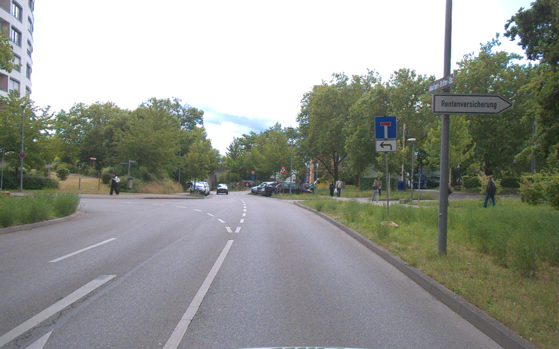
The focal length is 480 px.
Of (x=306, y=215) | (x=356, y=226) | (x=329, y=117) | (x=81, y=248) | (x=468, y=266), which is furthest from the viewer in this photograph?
(x=329, y=117)

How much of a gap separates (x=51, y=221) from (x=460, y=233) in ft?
36.4

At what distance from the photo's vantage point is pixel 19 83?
181 feet

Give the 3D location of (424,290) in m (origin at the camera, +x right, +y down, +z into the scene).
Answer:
(1.99, 1.52, 6.52)

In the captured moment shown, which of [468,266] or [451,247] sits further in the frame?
[451,247]

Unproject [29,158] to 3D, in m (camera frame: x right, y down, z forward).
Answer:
(-18.68, -1.15, 35.64)

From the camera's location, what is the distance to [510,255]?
7932mm

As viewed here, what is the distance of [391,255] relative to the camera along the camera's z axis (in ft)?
29.0

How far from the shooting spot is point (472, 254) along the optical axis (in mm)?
8364

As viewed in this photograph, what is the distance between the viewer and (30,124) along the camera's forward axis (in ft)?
121

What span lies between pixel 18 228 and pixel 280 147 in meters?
52.8

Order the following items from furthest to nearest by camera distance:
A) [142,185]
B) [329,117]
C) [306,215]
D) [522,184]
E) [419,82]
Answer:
[329,117], [419,82], [142,185], [522,184], [306,215]

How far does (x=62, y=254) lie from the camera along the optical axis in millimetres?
8906

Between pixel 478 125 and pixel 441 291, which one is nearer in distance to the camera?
pixel 441 291

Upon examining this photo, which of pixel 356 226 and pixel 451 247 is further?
pixel 356 226

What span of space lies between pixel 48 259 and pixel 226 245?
11.4 ft

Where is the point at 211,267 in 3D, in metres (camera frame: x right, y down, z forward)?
(-1.12, 1.47, 7.90)

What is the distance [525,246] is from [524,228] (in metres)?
3.14

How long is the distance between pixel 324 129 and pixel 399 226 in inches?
2273

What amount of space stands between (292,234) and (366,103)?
140ft

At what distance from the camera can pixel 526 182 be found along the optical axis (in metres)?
26.4

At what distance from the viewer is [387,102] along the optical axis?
51.7m

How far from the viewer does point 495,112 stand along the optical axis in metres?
8.40
